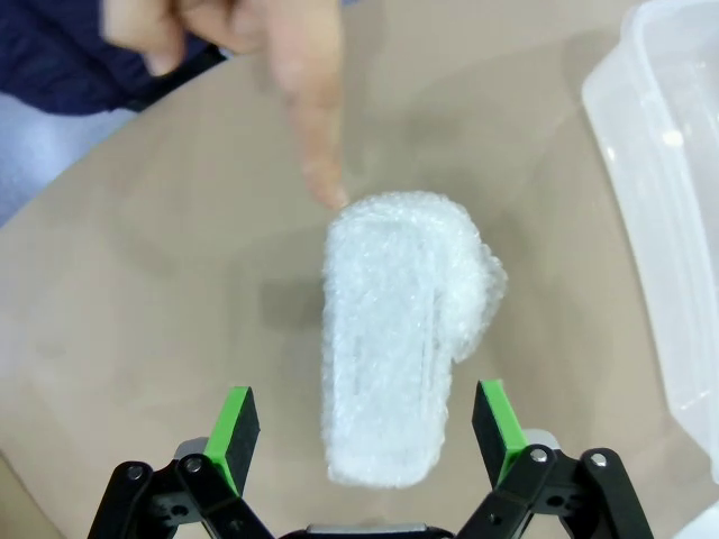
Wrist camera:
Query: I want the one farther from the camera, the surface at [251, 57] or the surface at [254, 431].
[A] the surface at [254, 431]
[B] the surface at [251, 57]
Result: B
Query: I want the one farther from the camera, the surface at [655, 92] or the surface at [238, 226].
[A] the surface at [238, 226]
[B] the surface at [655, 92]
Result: A
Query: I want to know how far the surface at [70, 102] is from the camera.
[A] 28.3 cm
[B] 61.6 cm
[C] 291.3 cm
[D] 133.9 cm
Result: A
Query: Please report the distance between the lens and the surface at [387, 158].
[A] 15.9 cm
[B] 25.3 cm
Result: B
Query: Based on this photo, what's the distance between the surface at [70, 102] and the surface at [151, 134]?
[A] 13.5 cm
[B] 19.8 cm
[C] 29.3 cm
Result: A
